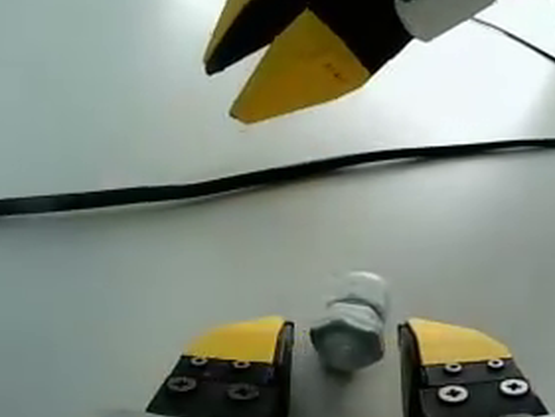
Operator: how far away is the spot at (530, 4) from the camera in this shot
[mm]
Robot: 899 mm
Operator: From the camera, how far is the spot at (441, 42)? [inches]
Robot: 15.6 in
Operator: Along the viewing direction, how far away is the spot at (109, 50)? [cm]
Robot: 24.8 cm
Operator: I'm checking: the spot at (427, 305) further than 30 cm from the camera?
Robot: no
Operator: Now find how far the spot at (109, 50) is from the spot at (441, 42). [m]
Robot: 0.333 m
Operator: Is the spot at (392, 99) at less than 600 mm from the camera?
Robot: yes
